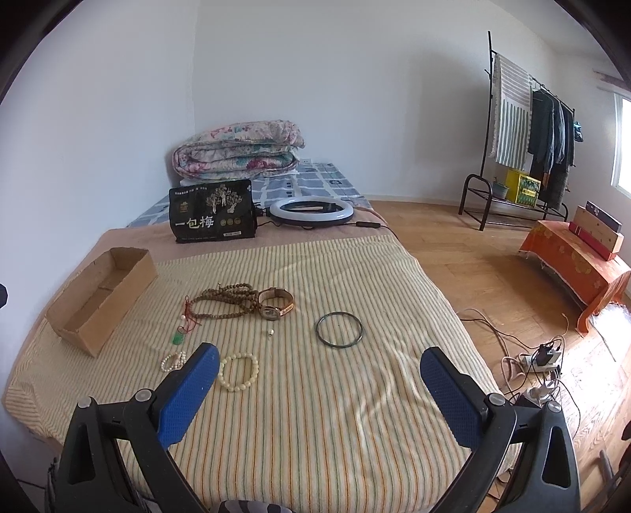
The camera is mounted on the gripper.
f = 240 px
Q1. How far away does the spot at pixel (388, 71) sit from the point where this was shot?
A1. About 128 centimeters

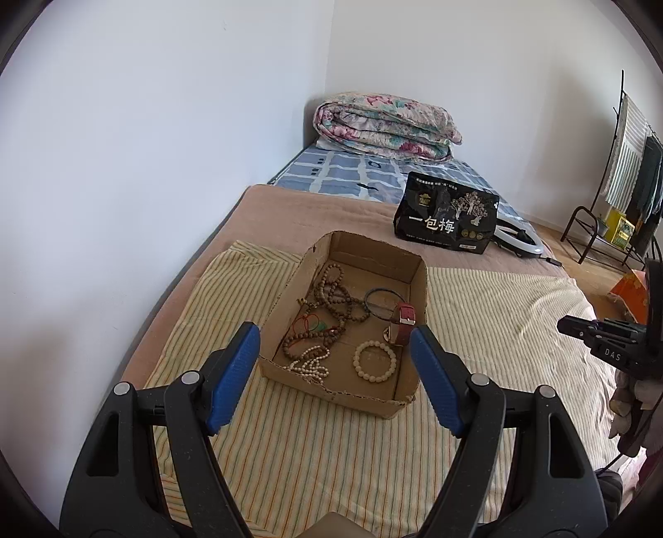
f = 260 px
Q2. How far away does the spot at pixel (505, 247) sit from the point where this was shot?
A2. About 58 centimeters

